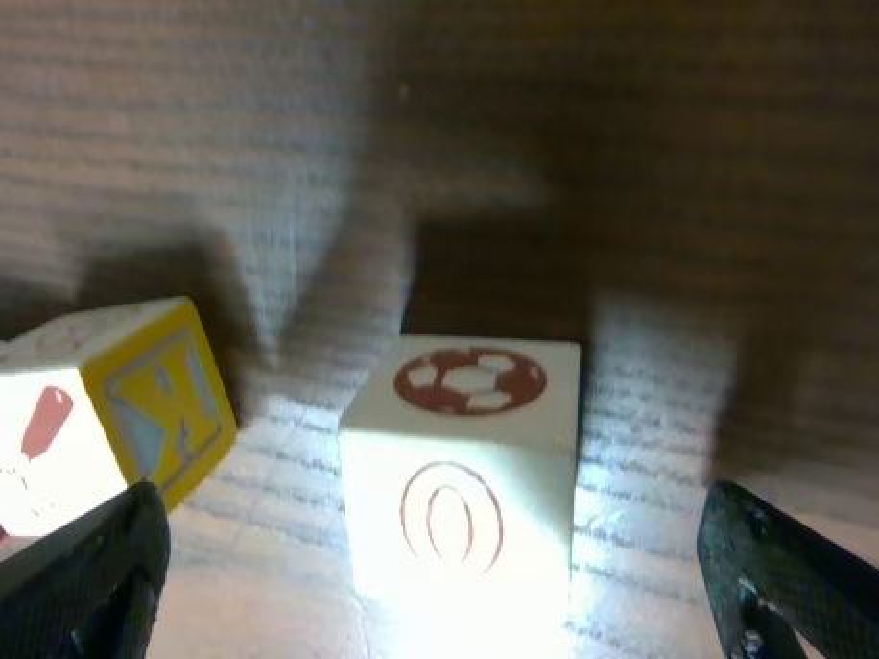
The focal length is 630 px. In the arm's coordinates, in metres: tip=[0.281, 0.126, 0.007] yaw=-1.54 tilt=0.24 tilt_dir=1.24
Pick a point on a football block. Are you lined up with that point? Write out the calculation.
Football block: pixel (461, 415)
Where the gripper would land: (423, 539)
Offset right in the image: about 0.006 m
Offset up in the image: about 0.025 m
Image right, in the arm's axes = (cos(yaw), sin(yaw)) = (cos(-1.54), sin(-1.54)) = (0.031, -1.000)
Image up, in the arm's axes = (-sin(yaw), cos(yaw)) = (1.000, 0.031)
Move = offset right * image right + offset up * image up = 0.006 * (0.031, -1.000) + 0.025 * (1.000, 0.031) = (0.025, -0.005) m
New position = tip + move = (0.281, 0.126) + (0.025, -0.005) = (0.306, 0.121) m
Length of the move = sqrt(0.025^2 + (-0.005)^2) = 0.025 m
Lined up (within 0.02 m)? 0.025 >= 0.02, so no
